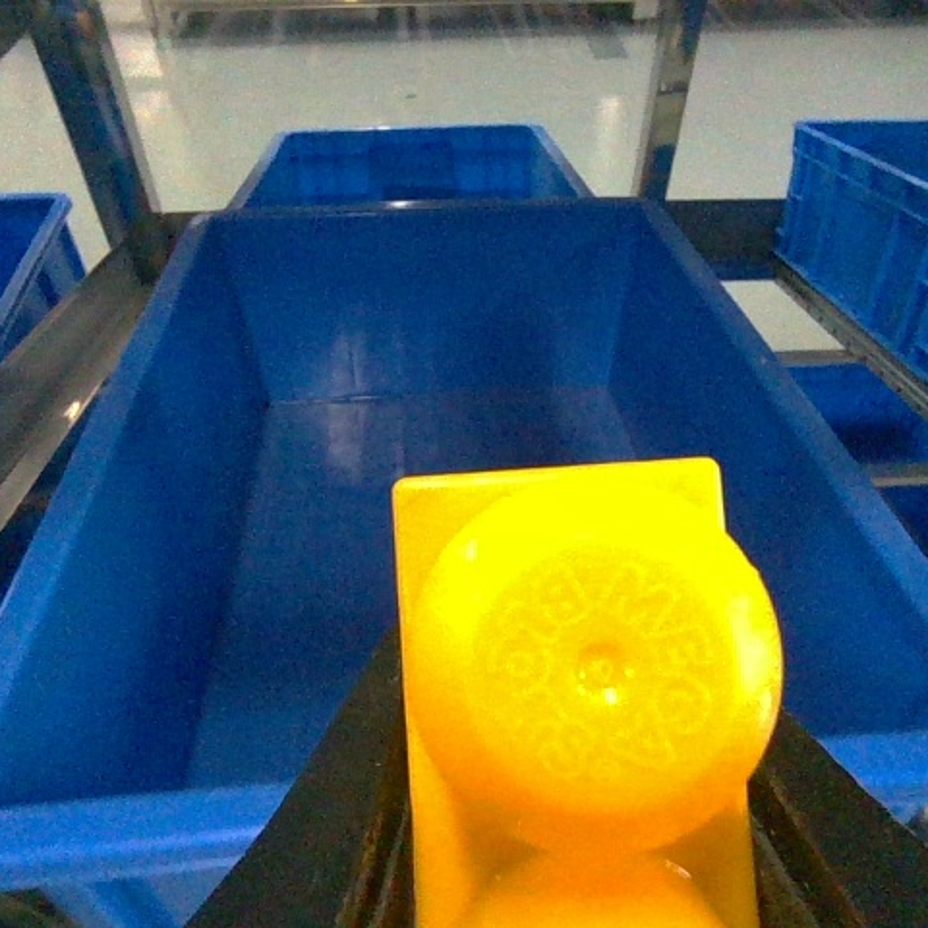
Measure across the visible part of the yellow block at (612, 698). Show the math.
Real size ~ 3.2 cm
Edges: (407, 711), (780, 689)
Apparent size = sqrt((780 - 407)**2 + (711 - 689)**2) = 374 px
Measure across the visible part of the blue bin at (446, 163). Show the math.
Real size ~ 33.0 cm
Edges: (256, 169), (566, 160)
Apparent size = sqrt((566 - 256)**2 + (169 - 160)**2) = 310 px
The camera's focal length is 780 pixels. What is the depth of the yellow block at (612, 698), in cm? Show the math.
Distance = focal length * real size / apparent size = 780 * 3.2 / 374 = 6.7 cm
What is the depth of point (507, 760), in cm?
6.3
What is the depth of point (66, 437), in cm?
73.8
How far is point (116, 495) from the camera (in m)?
0.359
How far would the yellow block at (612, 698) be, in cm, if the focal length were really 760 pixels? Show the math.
Distance = focal length * real size / apparent size = 760 * 3.2 / 374 = 6.5 cm
